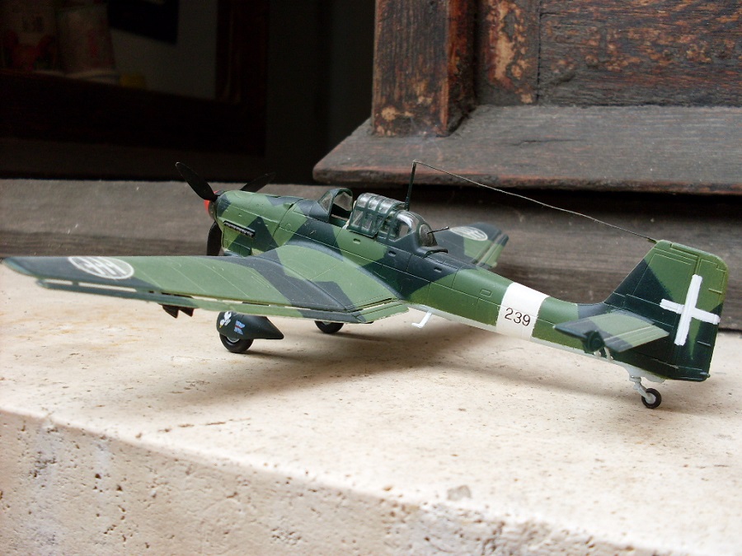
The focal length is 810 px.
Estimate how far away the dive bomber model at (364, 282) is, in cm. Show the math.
Edges: (4, 259), (715, 350)
Physical span ≈ 18.3 cm
Apparent span = √((715 - 4)² + (350 - 259)²) = 717 px
Depth = focal length × physical span / apparent span = 810 × 18.3 / 717 = 20.7 cm
